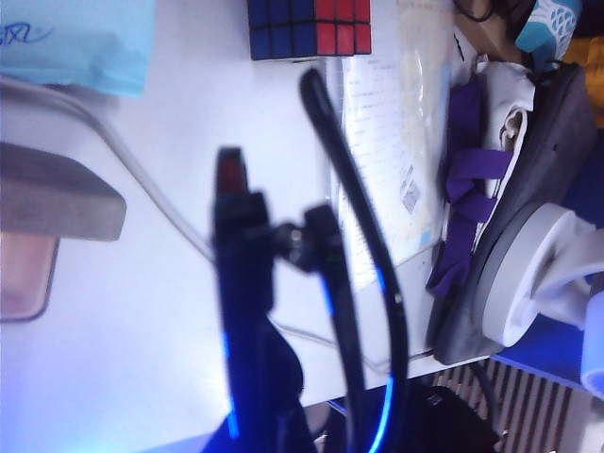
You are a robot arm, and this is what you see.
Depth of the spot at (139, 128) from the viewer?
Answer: Estimated at 9 inches.
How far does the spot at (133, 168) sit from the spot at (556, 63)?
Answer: Looks like 21 inches.
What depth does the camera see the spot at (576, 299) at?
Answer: Roughly 22 inches.
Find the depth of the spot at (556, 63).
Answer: 22 inches or so.
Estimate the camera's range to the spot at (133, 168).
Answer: Depth: 10 inches.
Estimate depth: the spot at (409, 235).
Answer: Maybe 19 inches.
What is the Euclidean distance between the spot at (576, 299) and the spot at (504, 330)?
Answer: They're about 4 inches apart.
